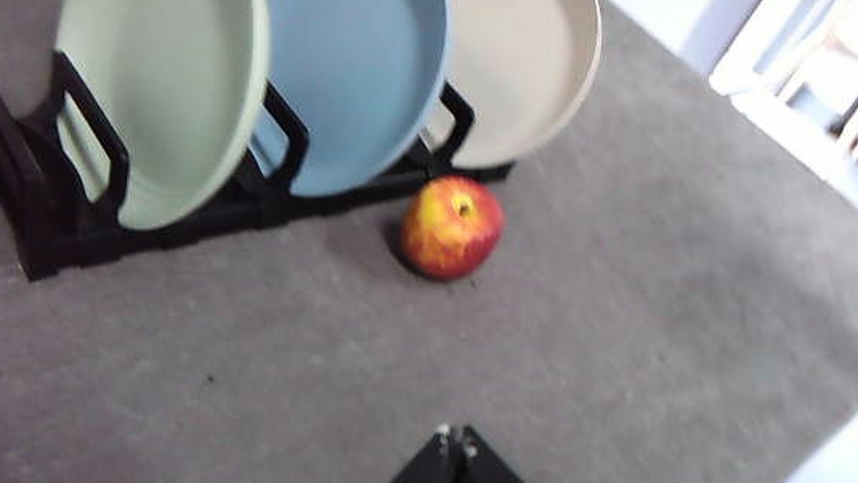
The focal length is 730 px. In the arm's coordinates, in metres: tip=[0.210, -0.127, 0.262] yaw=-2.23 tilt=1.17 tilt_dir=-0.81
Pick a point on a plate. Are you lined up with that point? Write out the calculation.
Plate: pixel (164, 26)
Going straight down, the gripper lands: below the picture
Gap right in the picture ≈ -0.141 m
Gap up in the picture ≈ 0.376 m
Picture right, in the arm's axes = (cos(yaw), sin(yaw)) = (cos(-2.23), sin(-2.23)) = (-0.612, -0.790)
Picture up, in the arm's axes = (-sin(yaw), cos(yaw)) = (0.790, -0.612)
Move = gap right * picture right + gap up * picture up = -0.141 * (-0.612, -0.790) + 0.376 * (0.790, -0.612) = (0.383, -0.119) m
Goal = tip + move = (0.210, -0.127) + (0.383, -0.119) = (0.593, -0.246) m
Distance to move = sqrt(0.383^2 + (-0.119)^2) = 0.401 m
Lined up (within 0.02 m)? 0.401 >= 0.02, so no
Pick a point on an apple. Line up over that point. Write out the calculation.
Apple: pixel (453, 223)
Going straight down, the gripper lands: below the picture
Gap right in the picture ≈ 0.068 m
Gap up in the picture ≈ 0.326 m
Picture right, in the arm's axes = (cos(yaw), sin(yaw)) = (cos(-2.23), sin(-2.23)) = (-0.612, -0.790)
Picture up, in the arm's axes = (-sin(yaw), cos(yaw)) = (0.790, -0.612)
Move = gap right * picture right + gap up * picture up = 0.068 * (-0.612, -0.790) + 0.326 * (0.790, -0.612) = (0.216, -0.253) m
Goal = tip + move = (0.210, -0.127) + (0.216, -0.253) = (0.426, -0.380) m
Distance to move = sqrt(0.216^2 + (-0.253)^2) = 0.333 m
Lined up before moving (within 0.02 m)? 0.333 >= 0.02, so no
